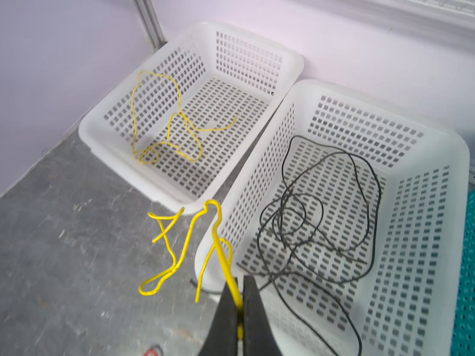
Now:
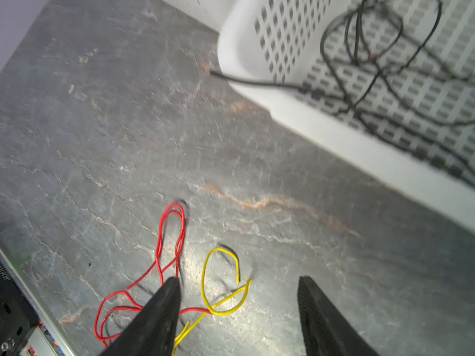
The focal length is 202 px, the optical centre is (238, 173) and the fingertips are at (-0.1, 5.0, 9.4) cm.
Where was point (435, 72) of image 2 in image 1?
[326, 244]
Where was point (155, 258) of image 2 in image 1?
out of view
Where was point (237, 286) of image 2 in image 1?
out of view
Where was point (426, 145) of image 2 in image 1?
[326, 296]
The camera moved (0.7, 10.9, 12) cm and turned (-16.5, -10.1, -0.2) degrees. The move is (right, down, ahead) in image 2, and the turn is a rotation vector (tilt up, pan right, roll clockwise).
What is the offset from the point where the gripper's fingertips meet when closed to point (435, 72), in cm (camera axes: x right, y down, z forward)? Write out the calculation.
Match in image 1: (326, 244)
Lens distortion: small, but non-square pixels can throw off triangulation
Depth ≈ 19.9 cm
Right of the camera ≈ 19.5 cm
Down from the camera ≈ -9.3 cm
Offset = (right, down, depth) - fingertips = (19.5, -9.3, 19.9) - (-0.1, 5.0, 9.4) = (19.6, -14.3, 10.5) cm
If I closed now, would that point be between the fingertips? no
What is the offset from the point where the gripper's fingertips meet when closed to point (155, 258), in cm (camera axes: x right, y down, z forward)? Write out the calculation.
Match in image 1: out of view, so can't triangulate
Depth ≈ 24.0 cm
Right of the camera ≈ -9.9 cm
Down from the camera ≈ 9.5 cm
Offset = (right, down, depth) - fingertips = (-9.9, 9.5, 24.0) - (-0.1, 5.0, 9.4) = (-9.8, 4.5, 14.6) cm
If I closed now, would that point be between the fingertips? no
